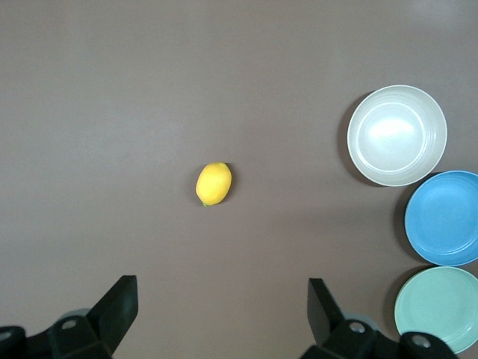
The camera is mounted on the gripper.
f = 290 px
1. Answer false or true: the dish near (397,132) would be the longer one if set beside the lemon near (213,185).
true
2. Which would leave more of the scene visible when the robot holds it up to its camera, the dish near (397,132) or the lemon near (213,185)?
the lemon
